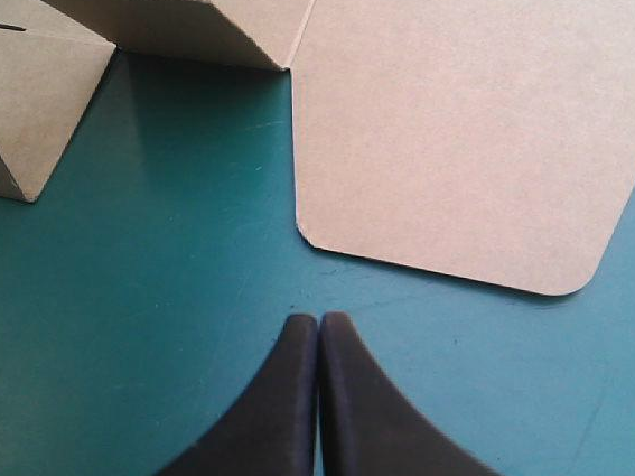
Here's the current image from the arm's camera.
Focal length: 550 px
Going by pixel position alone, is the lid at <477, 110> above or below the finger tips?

above

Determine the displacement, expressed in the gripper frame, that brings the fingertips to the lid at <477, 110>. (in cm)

right 8.0 cm, up 2.3 cm, forward 16.4 cm

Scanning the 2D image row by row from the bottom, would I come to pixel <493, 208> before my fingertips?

no

